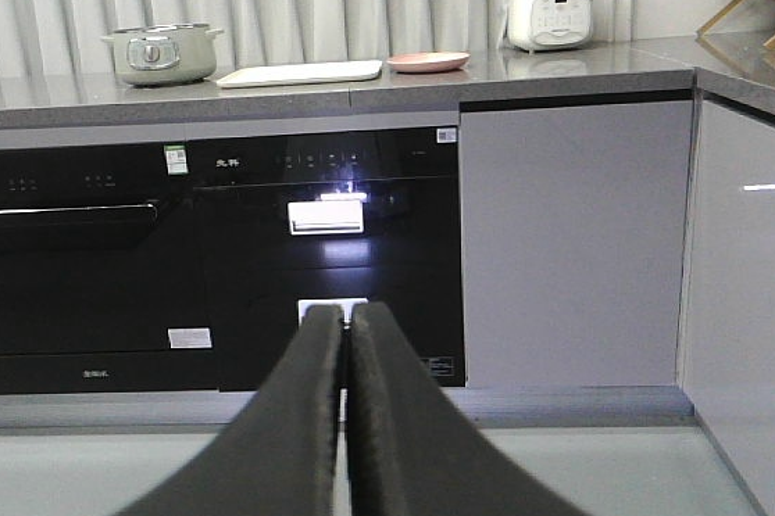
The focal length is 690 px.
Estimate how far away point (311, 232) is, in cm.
153.8
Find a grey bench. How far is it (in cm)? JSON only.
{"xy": [572, 74], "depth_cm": 141.1}
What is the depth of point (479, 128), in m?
1.43
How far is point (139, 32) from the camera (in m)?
1.64
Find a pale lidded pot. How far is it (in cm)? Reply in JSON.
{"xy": [160, 53], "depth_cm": 163.1}
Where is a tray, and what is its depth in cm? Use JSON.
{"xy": [299, 74], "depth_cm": 167.8}
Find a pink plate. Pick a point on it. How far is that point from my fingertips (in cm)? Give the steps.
Where the fingertips would meet: pixel (347, 354), depth ~ 12.0 cm
Pink plate: pixel (427, 61), depth ~ 168.2 cm
Forward = object depth - fingertip depth = 168.2 - 12.0 = 156.2 cm
Right of the fingertips ~ 19.6 cm
Down from the fingertips ~ -32.8 cm
Total distance = sqrt(forward**2 + right**2 + down**2) = sqrt(156.2**2 + 19.6**2 + (-32.8)**2) = 160.8 cm
